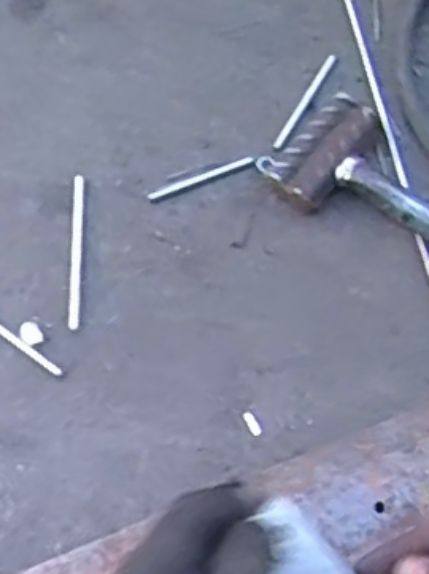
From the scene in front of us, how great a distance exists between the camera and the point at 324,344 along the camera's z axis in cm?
66.3

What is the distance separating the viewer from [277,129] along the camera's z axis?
72.6cm

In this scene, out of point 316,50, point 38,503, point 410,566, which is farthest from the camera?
point 316,50

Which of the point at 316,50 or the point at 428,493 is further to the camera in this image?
the point at 316,50

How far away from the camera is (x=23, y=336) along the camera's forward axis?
678 millimetres

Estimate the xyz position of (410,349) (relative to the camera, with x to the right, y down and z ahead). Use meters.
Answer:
(0.148, 0.047, 0.655)

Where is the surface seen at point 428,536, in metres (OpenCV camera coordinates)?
(0.112, 0.131, 0.452)

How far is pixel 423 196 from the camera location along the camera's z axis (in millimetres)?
680

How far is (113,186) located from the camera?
28.45 inches

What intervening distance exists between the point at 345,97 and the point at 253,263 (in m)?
0.158

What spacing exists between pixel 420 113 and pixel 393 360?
0.677 ft

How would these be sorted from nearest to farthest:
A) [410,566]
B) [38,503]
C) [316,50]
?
1. [410,566]
2. [38,503]
3. [316,50]

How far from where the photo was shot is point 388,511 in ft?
1.900

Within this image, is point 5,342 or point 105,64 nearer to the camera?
point 5,342

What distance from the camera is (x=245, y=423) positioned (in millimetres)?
644

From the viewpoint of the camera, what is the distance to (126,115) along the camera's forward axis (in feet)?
2.435

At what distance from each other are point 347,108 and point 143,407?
0.285 metres

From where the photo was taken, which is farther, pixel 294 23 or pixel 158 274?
pixel 294 23

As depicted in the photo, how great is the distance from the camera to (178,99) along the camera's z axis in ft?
2.463

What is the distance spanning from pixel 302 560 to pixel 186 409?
0.755 ft

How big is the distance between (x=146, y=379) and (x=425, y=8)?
389 mm

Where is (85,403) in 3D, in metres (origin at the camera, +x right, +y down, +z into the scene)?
(-0.094, 0.085, 0.660)

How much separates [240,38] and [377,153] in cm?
16.2
